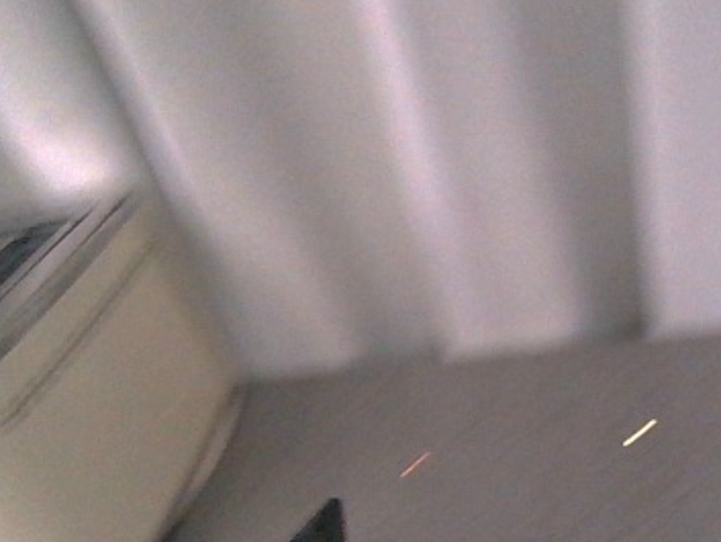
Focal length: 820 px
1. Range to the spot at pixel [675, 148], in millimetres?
The camera sees the spot at pixel [675, 148] at a depth of 442 millimetres.
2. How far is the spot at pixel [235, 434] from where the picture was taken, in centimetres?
Seen from the camera, the spot at pixel [235, 434] lies at a depth of 56.4 centimetres.
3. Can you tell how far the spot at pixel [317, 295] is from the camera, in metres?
The depth of the spot at pixel [317, 295] is 0.563 metres.
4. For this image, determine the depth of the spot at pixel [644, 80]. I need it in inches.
The spot at pixel [644, 80] sits 17.2 inches from the camera.
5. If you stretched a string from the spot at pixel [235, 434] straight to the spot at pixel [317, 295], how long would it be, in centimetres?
distance from the spot at pixel [235, 434] to the spot at pixel [317, 295] is roughly 11.1 centimetres
